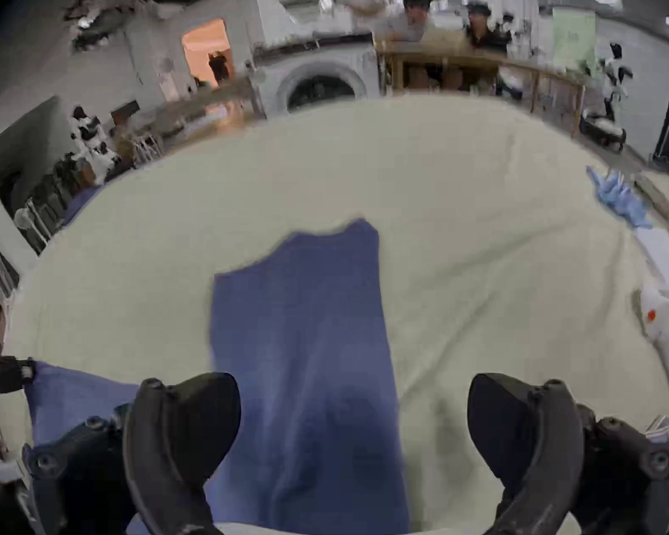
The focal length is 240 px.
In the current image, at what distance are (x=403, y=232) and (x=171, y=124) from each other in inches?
61.60

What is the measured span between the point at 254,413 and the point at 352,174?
11.53 inches

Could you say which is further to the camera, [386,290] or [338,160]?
[338,160]

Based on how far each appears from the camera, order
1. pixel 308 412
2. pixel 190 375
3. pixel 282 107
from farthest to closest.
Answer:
pixel 282 107 → pixel 190 375 → pixel 308 412

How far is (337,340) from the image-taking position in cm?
16.5

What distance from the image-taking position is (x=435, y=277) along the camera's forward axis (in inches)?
7.29

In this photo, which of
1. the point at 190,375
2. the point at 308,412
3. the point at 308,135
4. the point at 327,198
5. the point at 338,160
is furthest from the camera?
the point at 308,135

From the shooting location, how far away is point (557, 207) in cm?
21.1

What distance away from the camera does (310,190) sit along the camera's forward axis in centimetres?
30.1

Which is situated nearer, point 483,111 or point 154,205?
point 154,205

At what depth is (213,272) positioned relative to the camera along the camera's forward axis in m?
0.234

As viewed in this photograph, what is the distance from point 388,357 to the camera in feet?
0.496

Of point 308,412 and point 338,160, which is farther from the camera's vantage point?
point 338,160

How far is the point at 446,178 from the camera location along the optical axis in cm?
27.5

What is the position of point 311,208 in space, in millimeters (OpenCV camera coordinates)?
(-27, -68, 274)

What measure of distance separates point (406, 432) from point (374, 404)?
0.027 m

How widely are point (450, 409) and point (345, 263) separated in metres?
0.140

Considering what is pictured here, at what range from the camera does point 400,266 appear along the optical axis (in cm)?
19.9

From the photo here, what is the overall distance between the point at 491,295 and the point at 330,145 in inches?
14.13

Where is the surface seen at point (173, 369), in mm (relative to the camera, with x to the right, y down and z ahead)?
(-141, 88, 169)

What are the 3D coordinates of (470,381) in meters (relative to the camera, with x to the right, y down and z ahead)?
(0.087, 0.075, 0.129)

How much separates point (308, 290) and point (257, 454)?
130 mm

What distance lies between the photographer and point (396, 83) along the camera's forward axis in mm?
978
